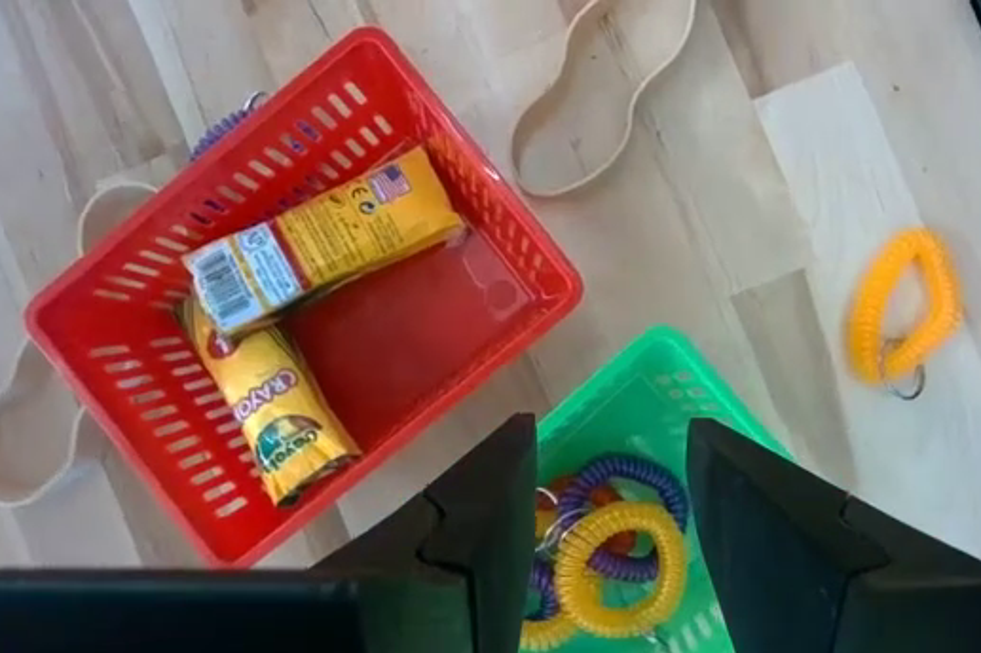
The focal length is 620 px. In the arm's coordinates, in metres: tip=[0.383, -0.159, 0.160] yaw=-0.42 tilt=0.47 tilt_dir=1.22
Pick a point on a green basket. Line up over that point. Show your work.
Green basket: at (665, 410)
Spot straight below the gripper: (594, 435)
Gap right in the picture ≈ 0.028 m
Gap up in the picture ≈ 0.009 m
Picture right, in the arm's axes = (cos(yaw), sin(yaw)) = (cos(-0.42), sin(-0.42)) = (0.913, -0.408)
Picture up, in the arm's axes = (-sin(yaw), cos(yaw)) = (0.408, 0.913)
Move = gap right * picture right + gap up * picture up = 0.028 * (0.913, -0.408) + 0.009 * (0.408, 0.913) = (0.029, -0.003) m
New position = tip + move = (0.383, -0.159) + (0.029, -0.003) = (0.412, -0.162) m
Distance to move = sqrt(0.029^2 + (-0.003)^2) = 0.029 m
Lined up to begin with (within 0.02 m)? 0.029 >= 0.02, so no
